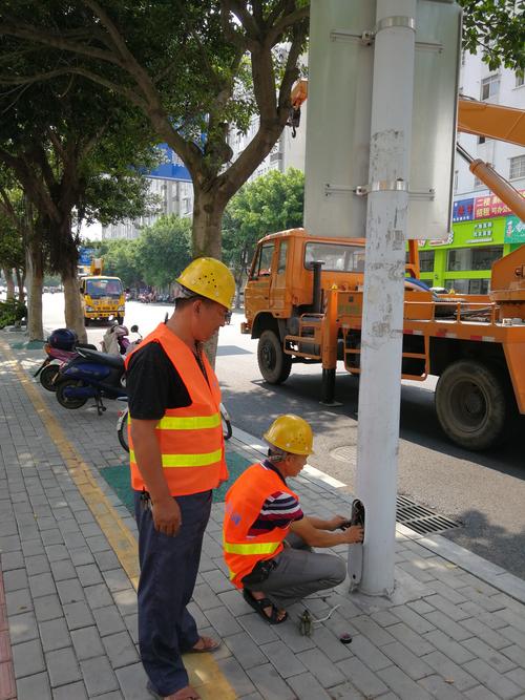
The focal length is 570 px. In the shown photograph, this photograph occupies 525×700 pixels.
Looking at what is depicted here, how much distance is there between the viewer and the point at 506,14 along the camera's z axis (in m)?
6.86

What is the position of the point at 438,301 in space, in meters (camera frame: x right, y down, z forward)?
(2.27, -0.62, 7.34)

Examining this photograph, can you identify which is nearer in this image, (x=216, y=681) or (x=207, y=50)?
(x=216, y=681)

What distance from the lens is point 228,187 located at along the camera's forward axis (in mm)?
6258

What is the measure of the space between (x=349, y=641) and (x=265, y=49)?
5.84 m

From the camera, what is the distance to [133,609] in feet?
9.80

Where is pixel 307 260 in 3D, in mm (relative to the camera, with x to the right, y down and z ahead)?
(747, -1495, 9516)

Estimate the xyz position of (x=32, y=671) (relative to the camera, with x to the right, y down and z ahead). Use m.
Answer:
(-1.02, 1.42, 2.51)

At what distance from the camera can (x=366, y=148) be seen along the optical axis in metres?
3.02

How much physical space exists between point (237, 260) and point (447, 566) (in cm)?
3525

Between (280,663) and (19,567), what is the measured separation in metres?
1.78

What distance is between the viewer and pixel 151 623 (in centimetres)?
229

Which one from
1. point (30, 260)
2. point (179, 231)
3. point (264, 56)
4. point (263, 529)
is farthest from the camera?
point (179, 231)

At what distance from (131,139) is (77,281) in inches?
129

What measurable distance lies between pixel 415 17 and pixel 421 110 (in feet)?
1.43

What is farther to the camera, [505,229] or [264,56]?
[505,229]

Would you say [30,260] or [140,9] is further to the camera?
[30,260]

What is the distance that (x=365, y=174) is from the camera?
3.02 m

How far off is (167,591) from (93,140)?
10.0m

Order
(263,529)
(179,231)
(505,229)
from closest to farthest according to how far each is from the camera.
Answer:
(263,529) < (505,229) < (179,231)

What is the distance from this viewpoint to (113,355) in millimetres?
7656

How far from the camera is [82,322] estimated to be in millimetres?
11945

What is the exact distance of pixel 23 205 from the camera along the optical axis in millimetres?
18953
